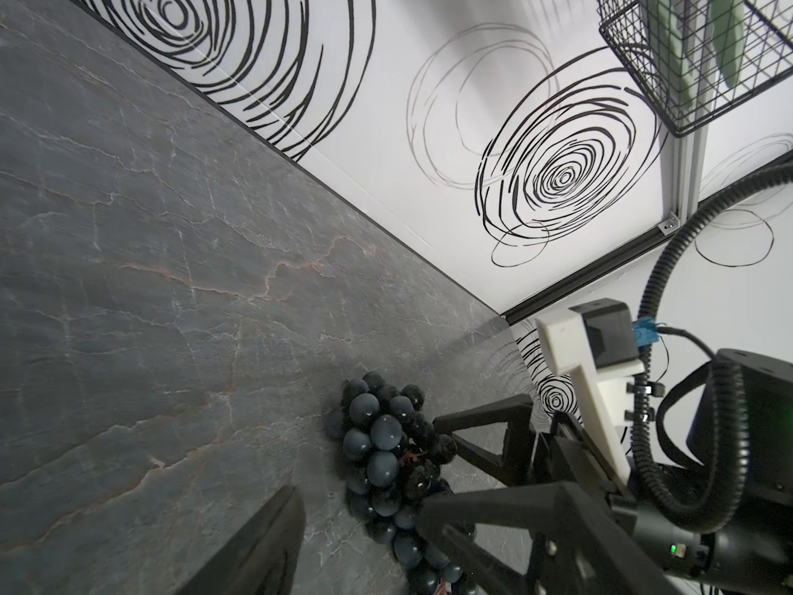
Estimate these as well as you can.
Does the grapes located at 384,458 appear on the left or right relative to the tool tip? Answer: left
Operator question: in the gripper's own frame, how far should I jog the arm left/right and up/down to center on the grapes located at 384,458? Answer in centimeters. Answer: left by 2.5 cm and down by 7.8 cm
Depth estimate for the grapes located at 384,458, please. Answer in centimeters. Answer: 20.1 cm
